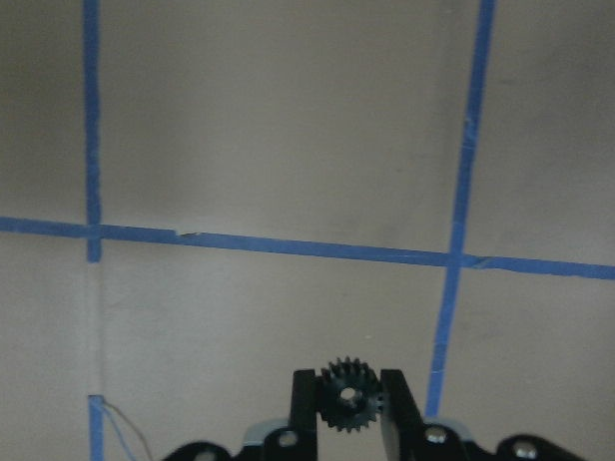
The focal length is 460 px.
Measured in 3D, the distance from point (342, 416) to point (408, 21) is 242 millimeters.
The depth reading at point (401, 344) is 334 millimeters.
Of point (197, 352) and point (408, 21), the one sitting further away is point (197, 352).
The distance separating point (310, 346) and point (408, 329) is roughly 71 millimeters.
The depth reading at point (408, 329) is 332 millimeters.
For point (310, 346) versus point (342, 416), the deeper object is point (310, 346).
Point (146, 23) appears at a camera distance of 289 millimeters.
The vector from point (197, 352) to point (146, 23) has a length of 222 millimeters.
